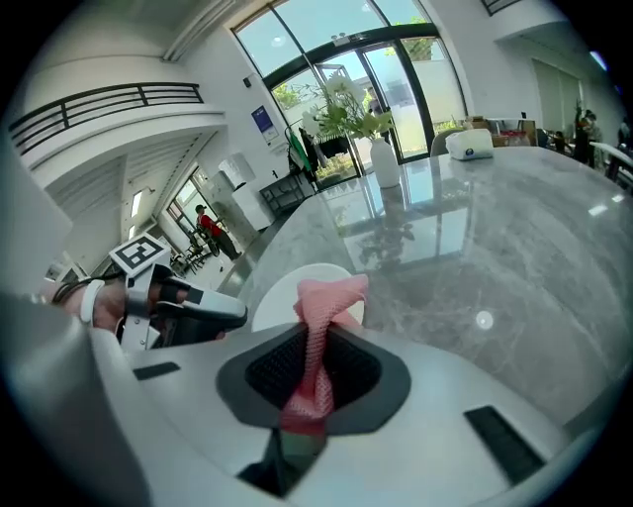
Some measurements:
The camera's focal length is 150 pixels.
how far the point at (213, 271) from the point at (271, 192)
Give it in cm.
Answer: Around 230.3 cm.
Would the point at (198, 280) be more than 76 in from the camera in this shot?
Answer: yep
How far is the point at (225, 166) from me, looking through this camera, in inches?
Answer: 103.2 in or so.
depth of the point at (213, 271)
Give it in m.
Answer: The depth is 3.093 m.
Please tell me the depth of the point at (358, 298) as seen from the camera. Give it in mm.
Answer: That's 114 mm.
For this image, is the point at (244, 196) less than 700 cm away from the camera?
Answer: yep
